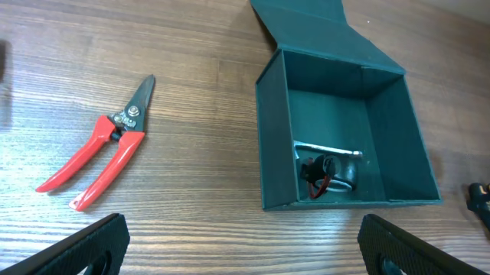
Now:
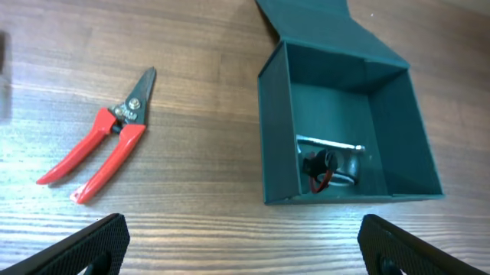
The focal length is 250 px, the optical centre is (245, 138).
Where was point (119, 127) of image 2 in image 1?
[119, 135]
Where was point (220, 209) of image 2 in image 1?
[219, 216]
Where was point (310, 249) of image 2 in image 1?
[309, 255]
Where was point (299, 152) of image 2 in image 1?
[297, 158]
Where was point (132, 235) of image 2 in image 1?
[131, 241]
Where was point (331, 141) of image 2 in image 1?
[328, 147]
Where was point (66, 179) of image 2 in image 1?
[65, 187]
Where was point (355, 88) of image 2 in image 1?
[352, 94]
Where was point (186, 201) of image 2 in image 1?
[185, 207]
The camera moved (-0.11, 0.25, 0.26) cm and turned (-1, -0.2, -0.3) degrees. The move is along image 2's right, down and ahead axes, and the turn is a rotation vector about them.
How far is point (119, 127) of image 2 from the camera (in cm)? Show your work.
Same point in image 1: (119, 135)
Lens distortion: small
With the camera's turn undone = (119, 135) rotated by (1, 0.2, 0.3) degrees = (120, 130)
Shift in y = 130 - 127 = 3 px, too small to triangulate
Depth ≈ 26.5 cm
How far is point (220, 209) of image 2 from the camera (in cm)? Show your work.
Same point in image 1: (219, 216)
Lens distortion: small
With the camera's turn undone = (219, 216) rotated by (1, 0.2, 0.3) degrees = (220, 211)
Shift in y = 211 - 209 = 2 px, too small to triangulate
Depth ≈ 28.1 cm
